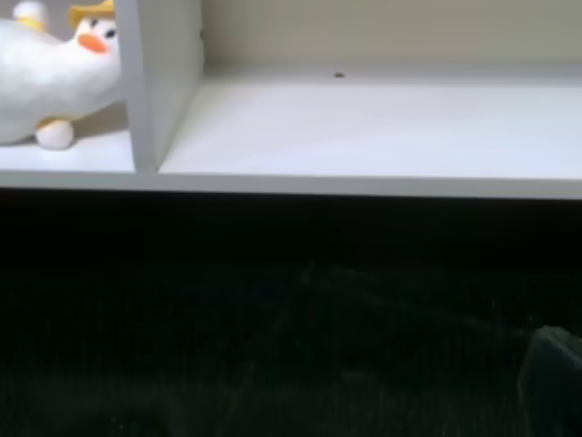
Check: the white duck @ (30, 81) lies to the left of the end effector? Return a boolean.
True
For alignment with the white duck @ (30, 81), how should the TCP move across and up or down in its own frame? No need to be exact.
Left: 14 cm, then down: 4 cm.
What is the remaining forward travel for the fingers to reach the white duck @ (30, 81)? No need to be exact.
24 cm.
